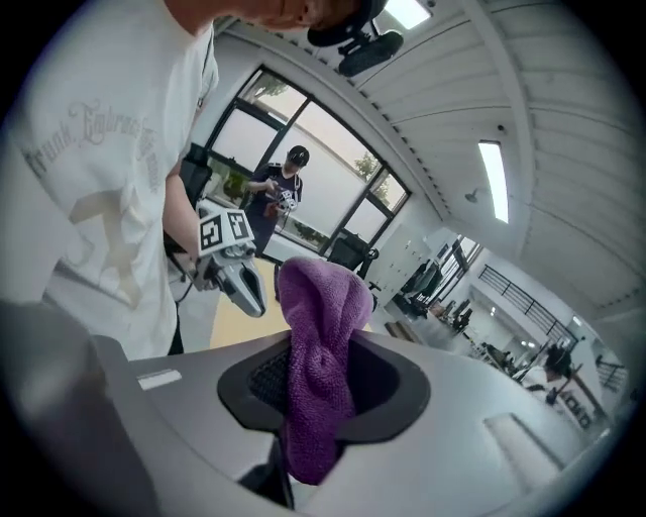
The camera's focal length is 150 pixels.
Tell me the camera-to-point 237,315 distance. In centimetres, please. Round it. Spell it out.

fifty-four centimetres

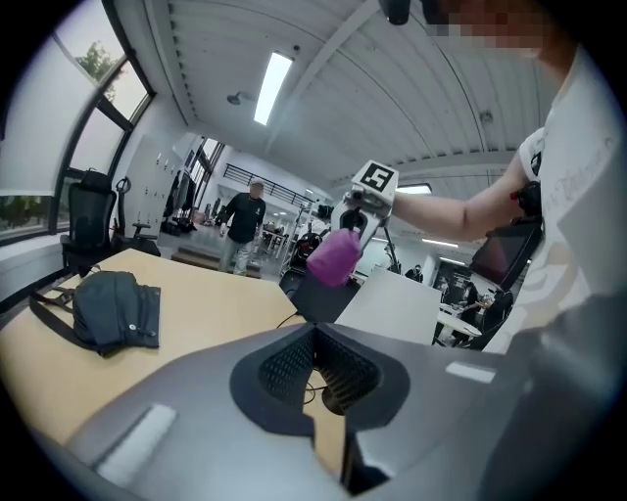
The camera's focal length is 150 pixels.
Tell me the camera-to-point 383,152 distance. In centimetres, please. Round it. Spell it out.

two hundred two centimetres

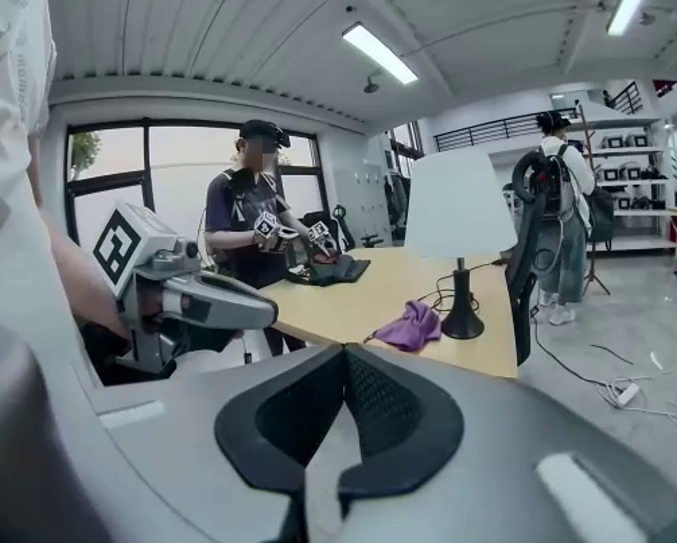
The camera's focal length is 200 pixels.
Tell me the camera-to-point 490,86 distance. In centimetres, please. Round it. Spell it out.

one hundred ninety-eight centimetres

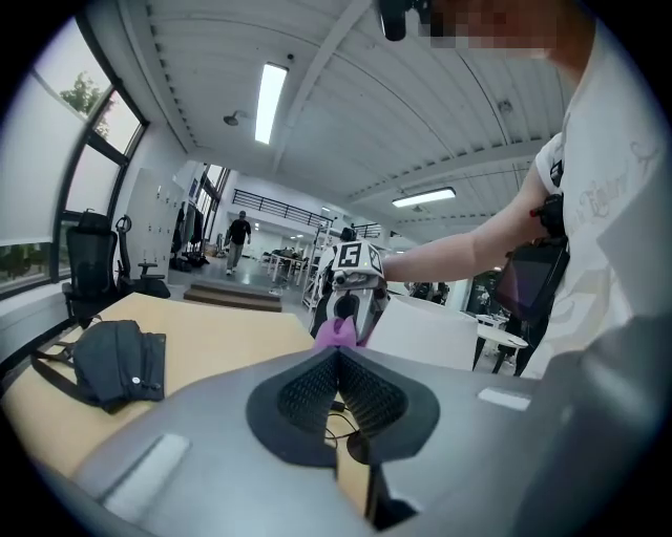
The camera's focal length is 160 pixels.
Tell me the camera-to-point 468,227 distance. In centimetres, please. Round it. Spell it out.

three hundred four centimetres

